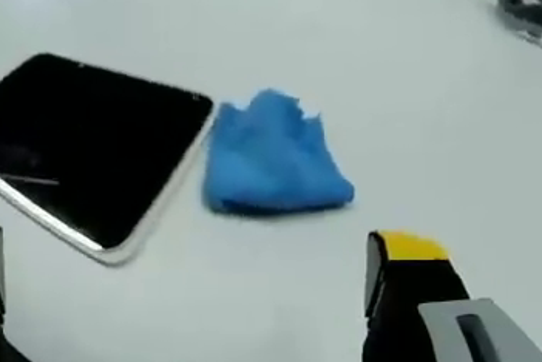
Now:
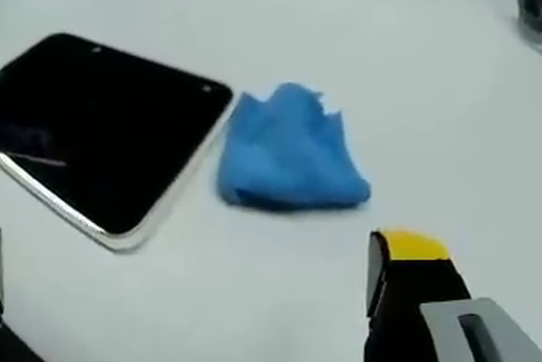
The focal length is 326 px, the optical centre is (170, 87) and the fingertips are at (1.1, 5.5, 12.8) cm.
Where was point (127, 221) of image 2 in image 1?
[118, 235]
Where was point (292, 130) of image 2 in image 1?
[272, 137]
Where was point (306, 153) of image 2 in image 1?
[287, 159]
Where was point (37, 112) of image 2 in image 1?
[26, 132]
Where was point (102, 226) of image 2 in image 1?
[95, 241]
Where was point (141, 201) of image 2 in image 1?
[131, 215]
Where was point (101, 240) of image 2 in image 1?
[93, 254]
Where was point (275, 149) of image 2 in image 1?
[257, 156]
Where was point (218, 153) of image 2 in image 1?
[202, 164]
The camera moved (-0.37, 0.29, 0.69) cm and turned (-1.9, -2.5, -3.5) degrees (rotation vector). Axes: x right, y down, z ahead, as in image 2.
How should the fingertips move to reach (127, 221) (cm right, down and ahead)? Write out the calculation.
Match in image 1: (118, 235)
Lens distortion: too large to triangulate
Estimated depth ≈ 18.1 cm
Right of the camera ≈ -2.6 cm
Down from the camera ≈ 8.0 cm
Offset = (right, down, depth) - fingertips = (-2.6, 8.0, 18.1) - (1.1, 5.5, 12.8) = (-3.7, 2.5, 5.3) cm
Between the fingers? no
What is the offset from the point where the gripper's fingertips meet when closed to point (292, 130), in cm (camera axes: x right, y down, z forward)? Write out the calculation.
Match in image 1: (272, 137)
Lens distortion: small
Without the rotation = (272, 137) rotated by (1.9, 2.5, 3.5) degrees = (284, 133)
Shift in x = 284 - 292 = -8 px, too small to triangulate
Estimated depth ≈ 20.3 cm
Right of the camera ≈ 8.0 cm
Down from the camera ≈ 2.9 cm
Offset = (right, down, depth) - fingertips = (8.0, 2.9, 20.3) - (1.1, 5.5, 12.8) = (6.9, -2.6, 7.5) cm
Between the fingers? no
